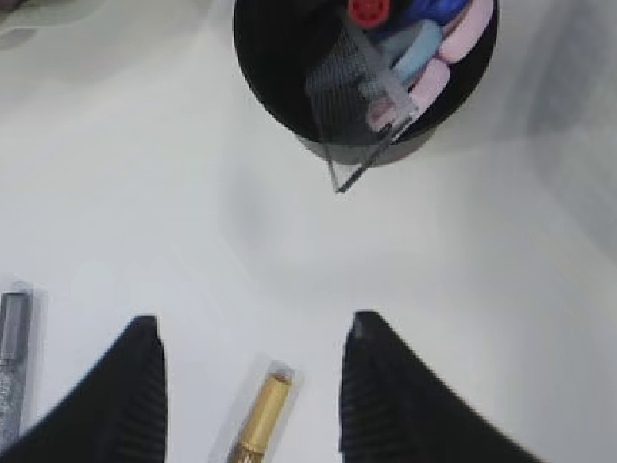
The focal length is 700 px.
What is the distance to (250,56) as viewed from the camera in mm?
229

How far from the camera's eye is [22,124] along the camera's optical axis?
337 millimetres

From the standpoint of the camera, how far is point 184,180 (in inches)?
12.96

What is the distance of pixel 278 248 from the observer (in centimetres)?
32.5

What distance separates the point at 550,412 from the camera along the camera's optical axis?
1.031 ft

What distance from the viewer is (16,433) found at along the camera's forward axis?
1.102ft

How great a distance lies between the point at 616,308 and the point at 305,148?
149 millimetres

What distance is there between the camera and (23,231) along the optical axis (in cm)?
33.7

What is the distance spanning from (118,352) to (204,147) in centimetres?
23.5

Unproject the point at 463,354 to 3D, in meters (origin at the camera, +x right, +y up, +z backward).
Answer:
(0.067, -0.053, -0.317)

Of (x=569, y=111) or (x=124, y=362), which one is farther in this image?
(x=569, y=111)

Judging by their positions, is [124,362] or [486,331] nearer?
[124,362]

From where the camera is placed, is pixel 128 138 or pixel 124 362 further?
pixel 128 138

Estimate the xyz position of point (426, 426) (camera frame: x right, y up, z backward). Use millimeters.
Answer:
(14, -23, -84)

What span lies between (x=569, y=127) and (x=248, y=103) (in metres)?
0.142

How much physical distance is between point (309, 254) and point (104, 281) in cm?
10.0

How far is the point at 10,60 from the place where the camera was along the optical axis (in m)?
0.338

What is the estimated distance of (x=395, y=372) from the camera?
3.80 inches

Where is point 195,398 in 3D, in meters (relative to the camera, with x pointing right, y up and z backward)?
(-0.053, -0.078, -0.329)

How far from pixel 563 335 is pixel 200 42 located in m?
0.210
